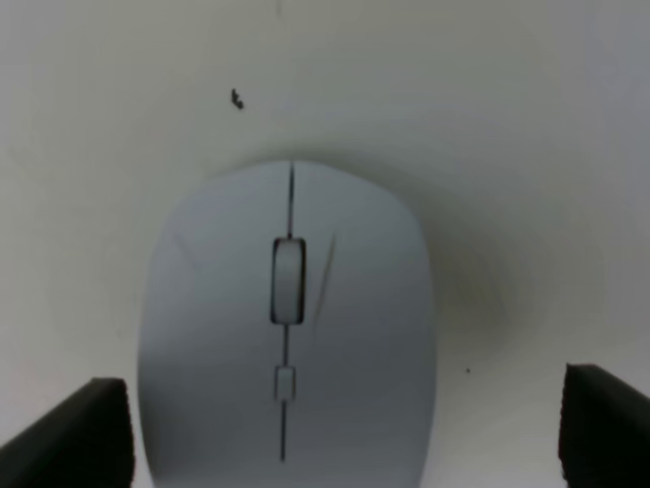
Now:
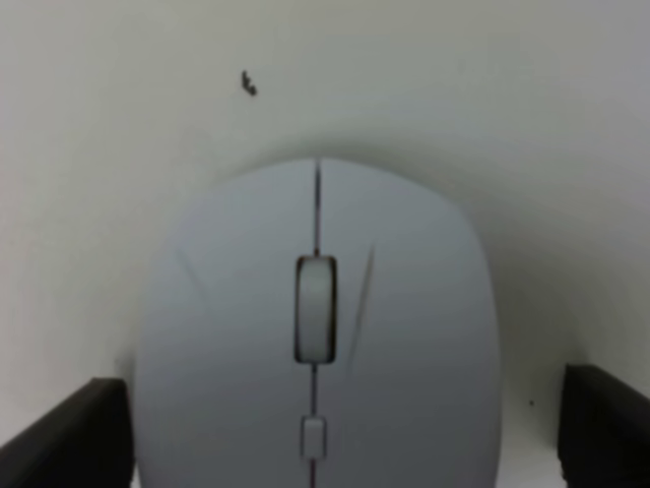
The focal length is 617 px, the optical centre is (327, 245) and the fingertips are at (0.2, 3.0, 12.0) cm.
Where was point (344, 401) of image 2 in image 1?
[309, 353]
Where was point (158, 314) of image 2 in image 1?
[160, 283]
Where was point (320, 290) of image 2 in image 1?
[292, 265]
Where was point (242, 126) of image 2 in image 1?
[230, 134]
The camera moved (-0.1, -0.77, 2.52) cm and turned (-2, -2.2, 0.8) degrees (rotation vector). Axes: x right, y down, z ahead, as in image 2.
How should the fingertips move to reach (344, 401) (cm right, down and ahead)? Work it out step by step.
In image 1: (309, 353)
Lens distortion: small
Without the rotation = (309, 353) rotated by (2, 2.2, -0.8) degrees = (334, 331)
Disparity in y = 331 - 401 = -70 px
Pixels from centre = 331 - 245 = 86 px
Depth = (focal length · move down - pixels from centre · move ahead) / disparity = (617 · (-0.77) - 86 · 2.52) / (-70) = (-475.09 - 216.72) / (-70) = -691.81 / (-70) = 9.9 cm
Right of the camera = (x - centre x) · depth / focal length = (344 - 327) · 9.9 / 617 = 0.3 cm
Down from the camera = (y - centre y) · depth / focal length = (401 - 245) · 9.9 / 617 = 2.5 cm
Offset = (right, down, depth) - fingertips = (0.3, 2.5, 9.9) - (0.2, 3.0, 12.0) = (0.1, -0.5, -2.1) cm
Between the fingers? maybe
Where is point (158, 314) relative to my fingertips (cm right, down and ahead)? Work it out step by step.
In image 1: (160, 283)
Lens distortion: small
Without the rotation = (160, 283) rotated by (2, 2.2, -0.8) degrees = (186, 263)
Disparity in y = 263 - 314 = -51 px
Pixels from centre = 263 - 245 = 18 px
Depth = (focal length · move down - pixels from centre · move ahead) / disparity = (617 · (-0.77) - 18 · 2.52) / (-51) = (-475.09 - 45.36) / (-51) = -520.45 / (-51) = 10.2 cm
Right of the camera = (x - centre x) · depth / focal length = (158 - 327) · 10.2 / 617 = -2.8 cm
Down from the camera = (y - centre y) · depth / focal length = (314 - 245) · 10.2 / 617 = 1.1 cm
Offset = (right, down, depth) - fingertips = (-2.8, 1.1, 10.2) - (0.2, 3.0, 12.0) = (-3.0, -1.9, -1.8) cm
Between the fingers? no
